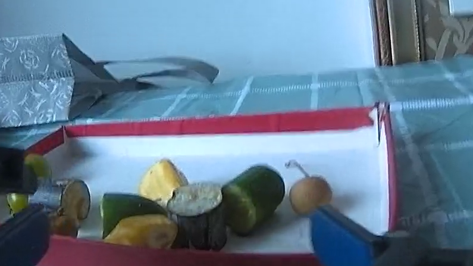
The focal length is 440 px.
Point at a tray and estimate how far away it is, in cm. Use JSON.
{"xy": [342, 145], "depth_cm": 34.5}
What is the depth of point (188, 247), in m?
0.246
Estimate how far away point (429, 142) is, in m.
0.329
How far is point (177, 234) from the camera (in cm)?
24.6
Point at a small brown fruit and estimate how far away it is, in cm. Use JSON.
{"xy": [309, 194], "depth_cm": 26.2}
